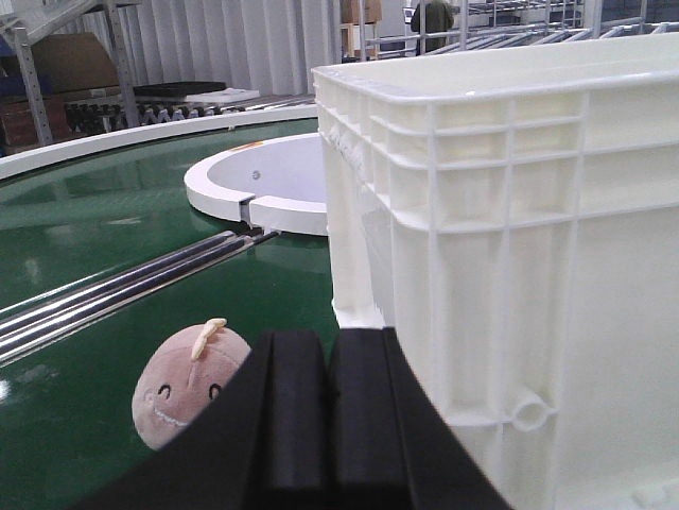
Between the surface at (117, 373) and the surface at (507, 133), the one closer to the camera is the surface at (507, 133).
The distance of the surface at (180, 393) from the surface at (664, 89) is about 29.4 cm.
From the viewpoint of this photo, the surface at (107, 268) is 65.4 cm away.
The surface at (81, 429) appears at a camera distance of 37.1 cm.
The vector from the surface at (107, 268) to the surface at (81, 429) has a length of 31.5 cm.
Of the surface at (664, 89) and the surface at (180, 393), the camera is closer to the surface at (664, 89).
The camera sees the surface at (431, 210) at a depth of 22.0 cm.
